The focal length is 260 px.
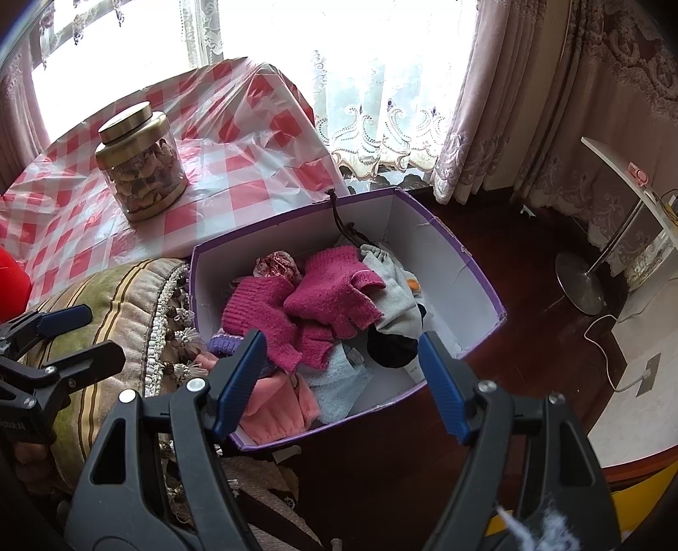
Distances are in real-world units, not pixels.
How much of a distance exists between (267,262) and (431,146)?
113.9 centimetres

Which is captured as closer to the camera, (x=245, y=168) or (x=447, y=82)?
(x=245, y=168)

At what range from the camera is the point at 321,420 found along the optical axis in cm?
25.5

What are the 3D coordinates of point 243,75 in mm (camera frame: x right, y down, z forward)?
(-222, -423, 439)

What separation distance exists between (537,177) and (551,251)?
0.443 metres

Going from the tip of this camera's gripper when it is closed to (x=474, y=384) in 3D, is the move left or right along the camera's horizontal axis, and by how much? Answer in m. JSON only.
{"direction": "right", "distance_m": 0.044}

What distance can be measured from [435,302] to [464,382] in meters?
0.310

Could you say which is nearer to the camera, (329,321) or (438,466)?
(329,321)

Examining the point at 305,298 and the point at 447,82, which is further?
the point at 447,82

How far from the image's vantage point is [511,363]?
78.8 centimetres

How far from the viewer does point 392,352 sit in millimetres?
295

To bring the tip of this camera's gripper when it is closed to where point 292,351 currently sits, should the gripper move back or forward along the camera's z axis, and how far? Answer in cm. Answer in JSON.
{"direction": "forward", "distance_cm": 12.3}

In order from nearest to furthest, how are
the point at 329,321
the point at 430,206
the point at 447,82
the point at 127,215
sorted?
the point at 329,321
the point at 127,215
the point at 447,82
the point at 430,206

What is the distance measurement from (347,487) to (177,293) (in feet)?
2.408

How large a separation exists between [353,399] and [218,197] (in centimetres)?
34.1

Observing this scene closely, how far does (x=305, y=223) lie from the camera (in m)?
0.347

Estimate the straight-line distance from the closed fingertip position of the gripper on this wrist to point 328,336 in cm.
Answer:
15.4

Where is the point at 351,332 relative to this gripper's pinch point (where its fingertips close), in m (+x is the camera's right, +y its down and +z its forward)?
(0.008, 0.036, 0.143)

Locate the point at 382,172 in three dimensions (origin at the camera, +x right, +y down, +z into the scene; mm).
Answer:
(206, -475, 1282)

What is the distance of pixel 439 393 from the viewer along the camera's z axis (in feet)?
0.278

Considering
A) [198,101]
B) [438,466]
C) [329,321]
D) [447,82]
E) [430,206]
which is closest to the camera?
[329,321]

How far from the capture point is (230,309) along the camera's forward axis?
0.268 metres

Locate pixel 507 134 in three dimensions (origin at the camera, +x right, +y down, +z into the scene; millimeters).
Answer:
(790, -621, 953)

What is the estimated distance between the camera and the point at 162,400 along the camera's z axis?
0.063 m

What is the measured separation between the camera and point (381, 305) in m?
0.264

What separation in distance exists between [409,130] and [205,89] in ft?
2.935

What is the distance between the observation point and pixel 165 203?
1.111 feet
